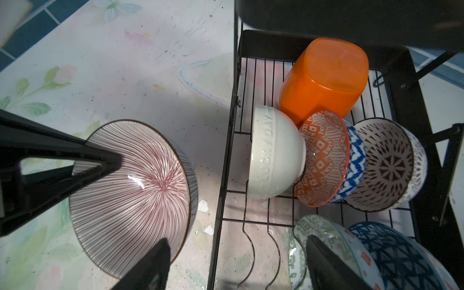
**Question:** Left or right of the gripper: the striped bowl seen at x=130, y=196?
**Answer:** The answer is left.

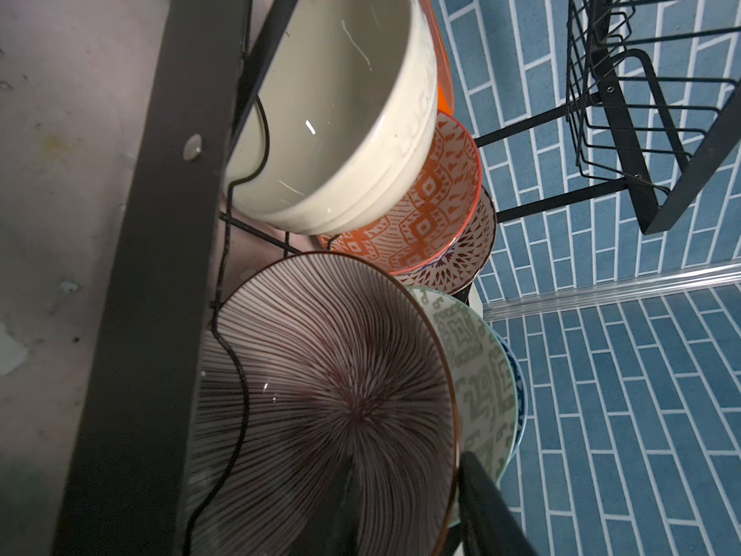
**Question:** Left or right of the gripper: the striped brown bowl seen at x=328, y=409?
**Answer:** The answer is left.

